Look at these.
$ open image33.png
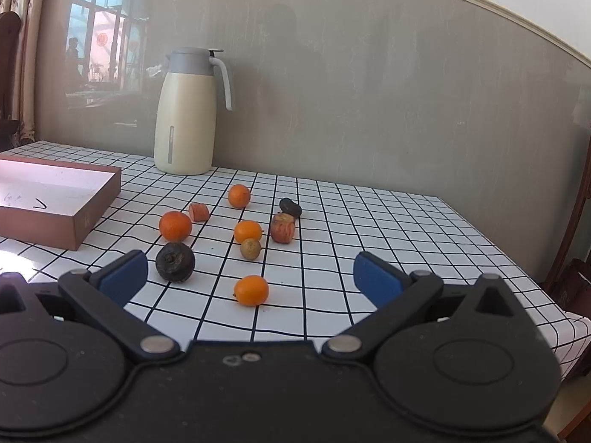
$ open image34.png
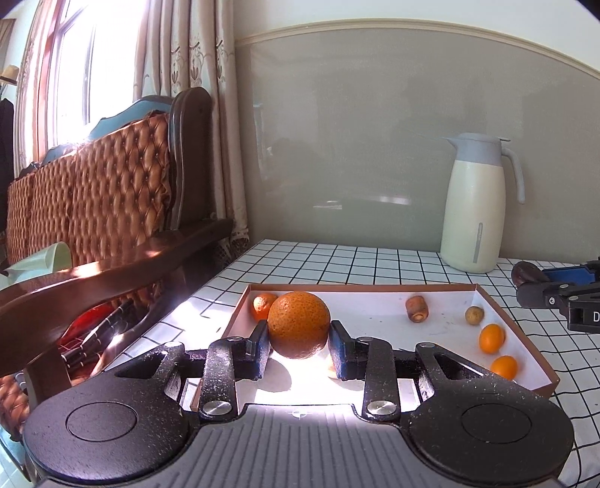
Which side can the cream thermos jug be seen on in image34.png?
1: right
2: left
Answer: 1
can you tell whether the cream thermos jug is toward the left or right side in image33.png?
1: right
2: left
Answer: 2
